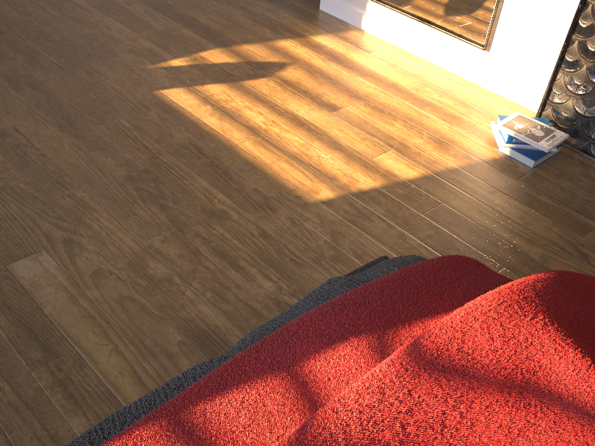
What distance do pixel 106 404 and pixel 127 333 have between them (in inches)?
8.5

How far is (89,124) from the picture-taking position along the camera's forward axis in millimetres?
2408

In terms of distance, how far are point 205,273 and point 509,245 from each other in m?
0.96

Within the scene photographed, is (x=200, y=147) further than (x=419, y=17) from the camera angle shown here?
No

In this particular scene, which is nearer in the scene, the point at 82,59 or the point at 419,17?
the point at 82,59

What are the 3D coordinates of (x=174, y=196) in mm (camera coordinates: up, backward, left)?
(83, -2103, 394)

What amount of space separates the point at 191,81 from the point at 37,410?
166 centimetres

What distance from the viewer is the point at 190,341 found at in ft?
5.34

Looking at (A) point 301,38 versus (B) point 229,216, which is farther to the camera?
(A) point 301,38

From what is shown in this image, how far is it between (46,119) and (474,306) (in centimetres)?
195

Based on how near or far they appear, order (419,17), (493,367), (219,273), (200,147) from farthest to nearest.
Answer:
(419,17)
(200,147)
(219,273)
(493,367)

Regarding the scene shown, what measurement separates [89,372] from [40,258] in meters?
0.45

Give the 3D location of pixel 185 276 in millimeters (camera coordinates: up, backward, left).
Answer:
(-149, -1815, 312)

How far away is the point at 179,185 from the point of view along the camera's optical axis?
2.15 meters

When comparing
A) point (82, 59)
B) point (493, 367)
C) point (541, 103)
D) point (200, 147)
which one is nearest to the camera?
point (493, 367)

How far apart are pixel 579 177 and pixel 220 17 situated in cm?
190

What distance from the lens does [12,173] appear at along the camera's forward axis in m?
2.13

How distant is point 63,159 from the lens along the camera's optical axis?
222cm

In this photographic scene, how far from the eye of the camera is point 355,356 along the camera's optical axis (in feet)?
3.02

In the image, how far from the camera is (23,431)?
4.56 feet

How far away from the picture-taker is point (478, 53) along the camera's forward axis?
9.54ft

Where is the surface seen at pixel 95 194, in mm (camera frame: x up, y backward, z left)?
(91, -2080, 640)

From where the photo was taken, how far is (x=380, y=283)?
1.11 meters
